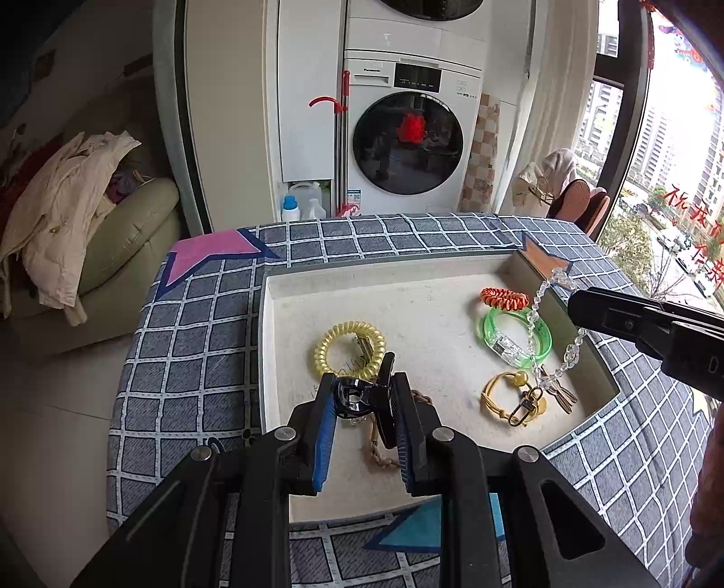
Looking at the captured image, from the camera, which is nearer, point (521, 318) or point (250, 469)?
point (250, 469)

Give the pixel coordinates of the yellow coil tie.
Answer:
(348,348)

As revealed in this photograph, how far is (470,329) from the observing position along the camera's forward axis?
0.831ft

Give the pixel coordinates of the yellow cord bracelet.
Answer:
(502, 393)

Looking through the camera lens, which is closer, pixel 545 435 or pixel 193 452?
pixel 193 452

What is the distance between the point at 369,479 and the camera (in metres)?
0.161

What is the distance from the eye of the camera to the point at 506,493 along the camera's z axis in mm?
62

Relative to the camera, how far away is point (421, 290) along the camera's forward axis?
28.8 centimetres

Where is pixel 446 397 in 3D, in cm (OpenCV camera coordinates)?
(6.4, 6.9, 20.5)

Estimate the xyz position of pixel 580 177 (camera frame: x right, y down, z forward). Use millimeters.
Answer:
(789, -484, 711)

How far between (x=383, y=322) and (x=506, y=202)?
1128 mm

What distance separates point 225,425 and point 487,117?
148.2cm

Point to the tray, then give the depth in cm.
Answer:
(272,343), 23.1 cm

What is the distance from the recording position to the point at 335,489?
156 mm

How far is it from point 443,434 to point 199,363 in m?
0.223

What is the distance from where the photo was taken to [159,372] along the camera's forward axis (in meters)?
0.205

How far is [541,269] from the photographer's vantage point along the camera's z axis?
1.114 ft

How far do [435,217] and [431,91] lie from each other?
902mm

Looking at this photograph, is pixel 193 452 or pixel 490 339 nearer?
pixel 193 452

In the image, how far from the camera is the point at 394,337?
244 mm

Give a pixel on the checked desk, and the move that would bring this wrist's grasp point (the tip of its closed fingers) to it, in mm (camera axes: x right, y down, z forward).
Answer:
(203,343), offset (-153, -2, 101)
